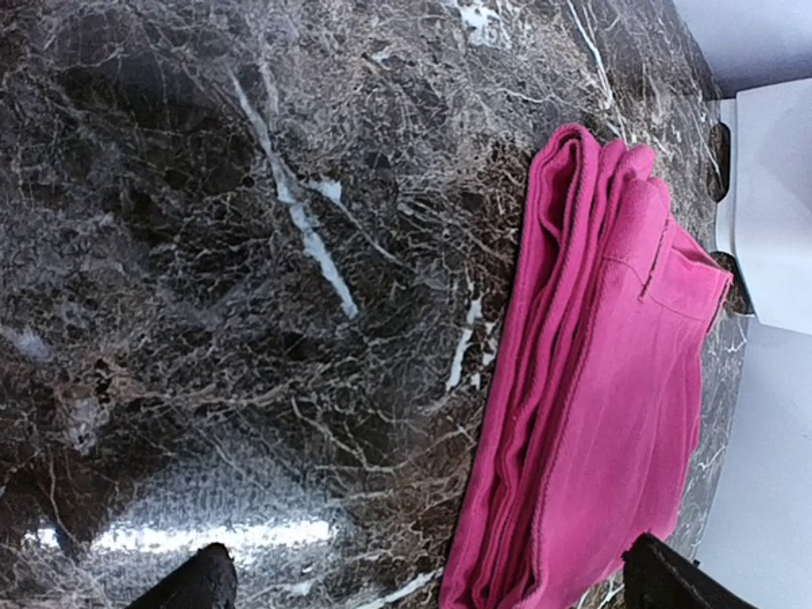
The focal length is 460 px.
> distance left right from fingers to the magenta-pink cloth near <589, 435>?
2.9 inches to the right
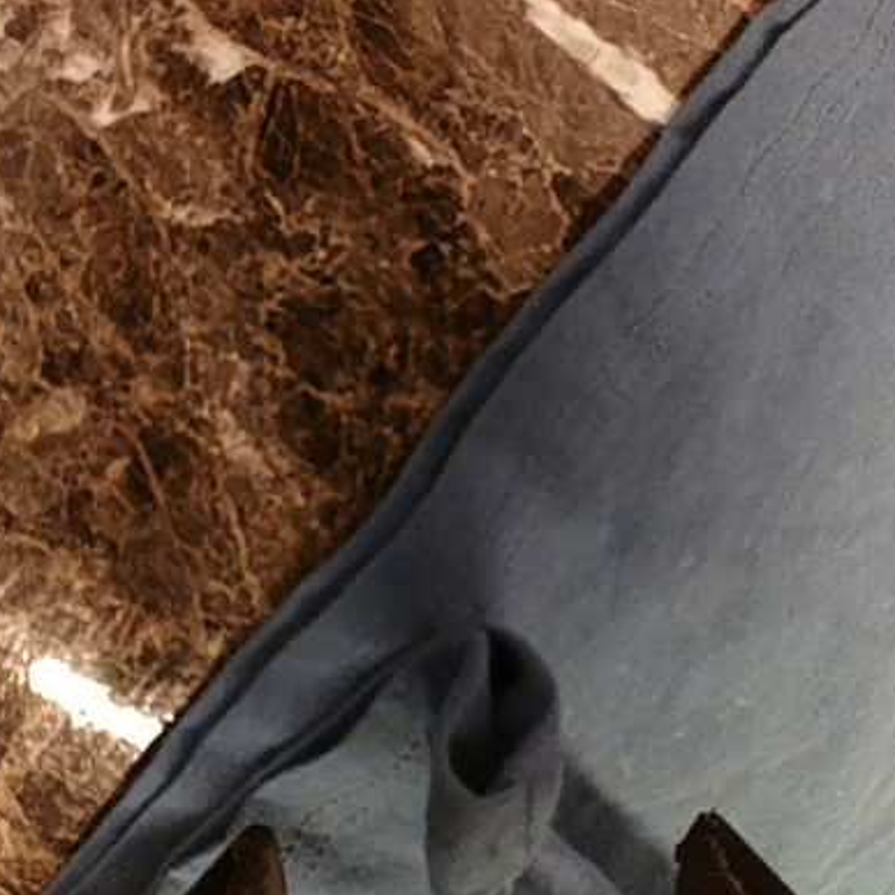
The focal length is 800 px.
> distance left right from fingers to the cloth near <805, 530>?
2.5 inches to the right
